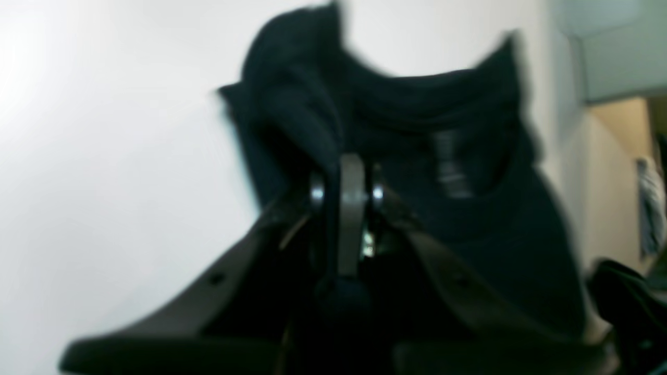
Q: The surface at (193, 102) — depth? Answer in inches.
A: The surface at (193, 102) sits about 4.5 in away.
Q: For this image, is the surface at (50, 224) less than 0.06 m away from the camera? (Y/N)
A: N
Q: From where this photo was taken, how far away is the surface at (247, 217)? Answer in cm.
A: That's 12.0 cm.
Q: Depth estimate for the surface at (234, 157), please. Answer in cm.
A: Its depth is about 11.9 cm.
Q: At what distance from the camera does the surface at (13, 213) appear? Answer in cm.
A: The depth is 8.2 cm.
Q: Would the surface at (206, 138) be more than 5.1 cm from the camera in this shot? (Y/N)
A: Y
